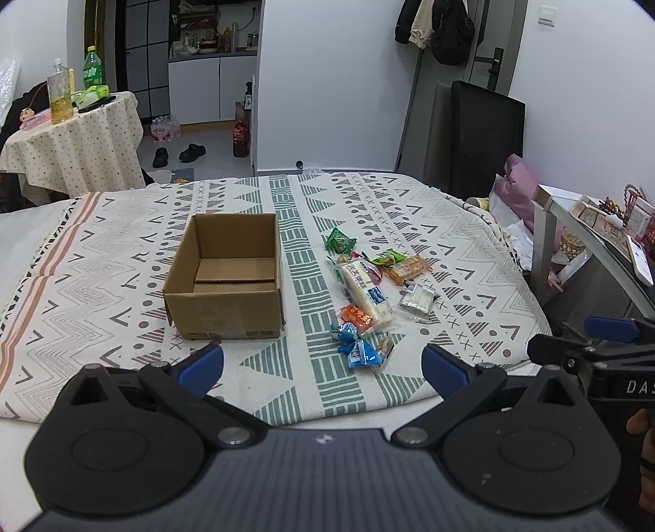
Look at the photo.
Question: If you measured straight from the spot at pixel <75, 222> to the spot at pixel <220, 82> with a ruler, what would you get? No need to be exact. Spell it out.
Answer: Two thousand two hundred seventy-seven millimetres.

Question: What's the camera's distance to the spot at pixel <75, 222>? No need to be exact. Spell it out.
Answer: Six hundred thirty-seven millimetres.

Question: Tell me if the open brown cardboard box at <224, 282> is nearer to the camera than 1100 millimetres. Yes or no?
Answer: Yes.

